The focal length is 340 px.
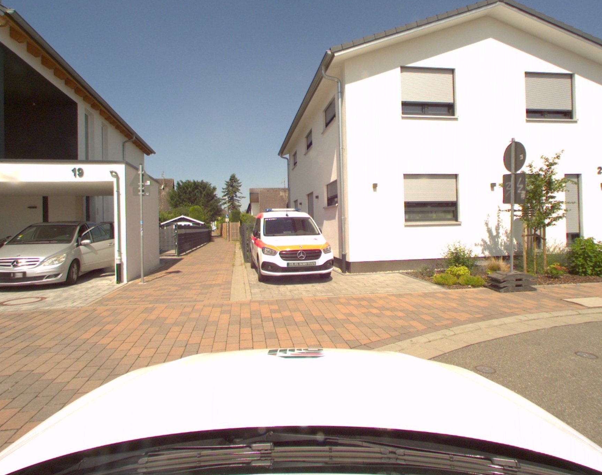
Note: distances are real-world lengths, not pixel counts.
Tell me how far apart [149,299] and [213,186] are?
1626 inches

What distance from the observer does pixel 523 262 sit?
8709 mm

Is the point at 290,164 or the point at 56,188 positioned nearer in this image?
the point at 56,188

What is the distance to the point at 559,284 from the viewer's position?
24.5 feet

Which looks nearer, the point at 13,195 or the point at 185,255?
the point at 13,195

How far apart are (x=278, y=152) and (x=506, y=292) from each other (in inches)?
625

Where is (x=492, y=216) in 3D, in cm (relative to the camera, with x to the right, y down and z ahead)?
(556, -61, 1006)

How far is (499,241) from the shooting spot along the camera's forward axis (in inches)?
394

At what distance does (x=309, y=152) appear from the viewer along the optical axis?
14429 mm

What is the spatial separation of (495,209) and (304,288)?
644 centimetres

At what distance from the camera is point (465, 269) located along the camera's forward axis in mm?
8692

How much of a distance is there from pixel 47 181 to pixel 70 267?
7.20 ft

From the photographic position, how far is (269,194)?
59406 millimetres

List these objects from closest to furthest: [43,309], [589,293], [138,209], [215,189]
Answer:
[43,309]
[589,293]
[138,209]
[215,189]

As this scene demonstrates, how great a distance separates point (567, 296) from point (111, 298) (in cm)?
850

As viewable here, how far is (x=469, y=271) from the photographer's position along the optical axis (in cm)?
903

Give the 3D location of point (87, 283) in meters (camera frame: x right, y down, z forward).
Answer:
(-5.34, 1.12, 8.36)

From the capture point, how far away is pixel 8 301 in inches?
252

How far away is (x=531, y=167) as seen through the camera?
818 centimetres

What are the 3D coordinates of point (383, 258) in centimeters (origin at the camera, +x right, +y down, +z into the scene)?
(226, 56, 955)

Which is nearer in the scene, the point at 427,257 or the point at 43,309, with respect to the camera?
the point at 43,309

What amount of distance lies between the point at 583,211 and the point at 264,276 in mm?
9904

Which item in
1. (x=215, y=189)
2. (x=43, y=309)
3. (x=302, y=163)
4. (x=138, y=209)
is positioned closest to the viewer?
(x=43, y=309)
